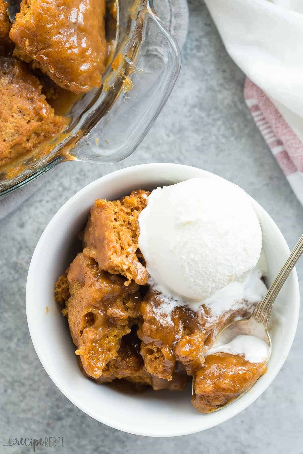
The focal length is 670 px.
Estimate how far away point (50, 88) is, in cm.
36.1
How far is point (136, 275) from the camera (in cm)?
29.4
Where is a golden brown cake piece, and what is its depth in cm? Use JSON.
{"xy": [99, 313], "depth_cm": 29.7}
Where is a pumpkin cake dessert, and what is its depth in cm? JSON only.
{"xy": [155, 311], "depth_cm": 30.0}
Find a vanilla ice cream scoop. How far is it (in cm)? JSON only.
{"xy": [198, 237], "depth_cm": 29.6}
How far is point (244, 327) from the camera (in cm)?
32.2
